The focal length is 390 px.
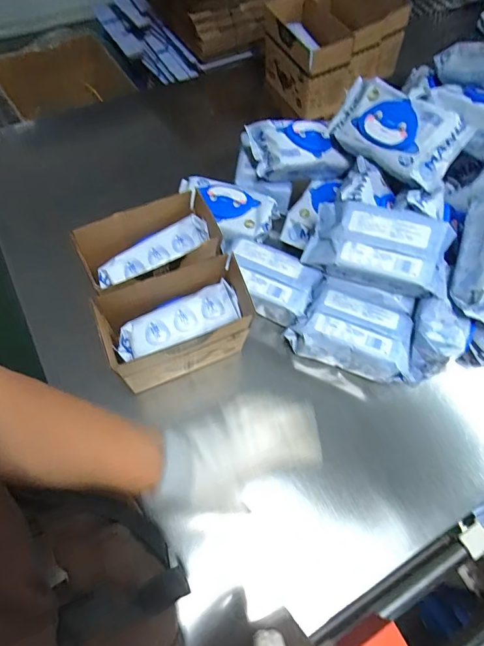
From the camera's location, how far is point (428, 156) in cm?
60.6

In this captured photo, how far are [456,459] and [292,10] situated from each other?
3.266ft

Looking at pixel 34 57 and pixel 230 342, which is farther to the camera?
pixel 34 57

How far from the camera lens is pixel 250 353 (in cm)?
71.2

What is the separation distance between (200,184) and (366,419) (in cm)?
50.8

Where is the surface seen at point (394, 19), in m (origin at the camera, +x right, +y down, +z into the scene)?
(0.346, -0.686, 0.874)

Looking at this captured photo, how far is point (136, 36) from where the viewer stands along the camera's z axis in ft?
3.948

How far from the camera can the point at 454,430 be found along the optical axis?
599 millimetres

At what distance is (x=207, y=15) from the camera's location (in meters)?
0.903

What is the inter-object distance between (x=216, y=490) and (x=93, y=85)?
145.1 centimetres

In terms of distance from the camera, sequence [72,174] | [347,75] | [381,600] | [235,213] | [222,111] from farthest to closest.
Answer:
[72,174], [222,111], [347,75], [235,213], [381,600]

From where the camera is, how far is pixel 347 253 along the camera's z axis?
22.99 inches

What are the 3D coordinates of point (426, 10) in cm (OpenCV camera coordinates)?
(57.6, -97.4, 120.2)

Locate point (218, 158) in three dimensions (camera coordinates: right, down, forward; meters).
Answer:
(-0.085, -0.586, 1.374)

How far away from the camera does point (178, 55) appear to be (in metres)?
1.113

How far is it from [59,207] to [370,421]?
1.498 meters

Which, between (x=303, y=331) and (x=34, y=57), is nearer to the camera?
(x=303, y=331)

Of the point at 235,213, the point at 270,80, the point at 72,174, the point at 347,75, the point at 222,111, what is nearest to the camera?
the point at 235,213

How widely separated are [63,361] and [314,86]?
2.553ft

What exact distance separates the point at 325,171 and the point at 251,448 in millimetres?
552

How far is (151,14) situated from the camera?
1.161 meters

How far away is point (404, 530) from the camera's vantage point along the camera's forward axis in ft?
1.776

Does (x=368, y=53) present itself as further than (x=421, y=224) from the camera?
Yes
